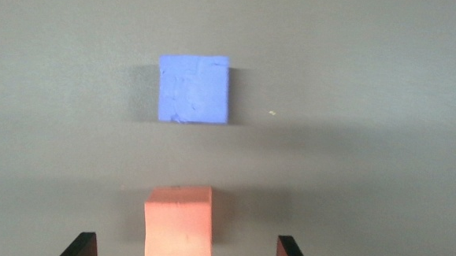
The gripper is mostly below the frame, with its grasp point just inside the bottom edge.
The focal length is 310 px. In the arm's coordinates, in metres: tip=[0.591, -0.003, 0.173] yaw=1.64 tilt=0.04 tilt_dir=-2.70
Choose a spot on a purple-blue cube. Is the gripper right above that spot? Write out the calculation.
Purple-blue cube: pixel (194, 81)
Going straight down, the gripper lands at: (199, 184)
Error right in the picture ≈ -0.001 m
Error up in the picture ≈ 0.105 m
Picture right, in the arm's axes = (cos(yaw), sin(yaw)) = (cos(1.64), sin(1.64)) = (-0.069, 0.998)
Picture up, in the arm's axes = (-sin(yaw), cos(yaw)) = (-0.998, -0.069)
Move = error right * picture right + error up * picture up = -0.001 * (-0.069, 0.998) + 0.105 * (-0.998, -0.069) = (-0.105, -0.008) m
Target = tip + move = (0.591, -0.003) + (-0.105, -0.008) = (0.486, -0.011) m
Length of the move = sqrt((-0.105)^2 + (-0.008)^2) = 0.105 m
Lined up (within 0.02 m)? 0.105 >= 0.02, so no
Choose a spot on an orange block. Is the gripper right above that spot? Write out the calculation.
Orange block: pixel (176, 211)
Going straight down, the gripper lands at: (199, 184)
Error right in the picture ≈ -0.019 m
Error up in the picture ≈ -0.014 m
Picture right, in the arm's axes = (cos(yaw), sin(yaw)) = (cos(1.64), sin(1.64)) = (-0.069, 0.998)
Picture up, in the arm's axes = (-sin(yaw), cos(yaw)) = (-0.998, -0.069)
Move = error right * picture right + error up * picture up = -0.019 * (-0.069, 0.998) + (-0.014) * (-0.998, -0.069) = (0.015, -0.018) m
Target = tip + move = (0.591, -0.003) + (0.015, -0.018) = (0.606, -0.021) m
Length of the move = sqrt(0.015^2 + (-0.018)^2) = 0.023 m
Lined up (within 0.02 m)? 0.023 >= 0.02, so no
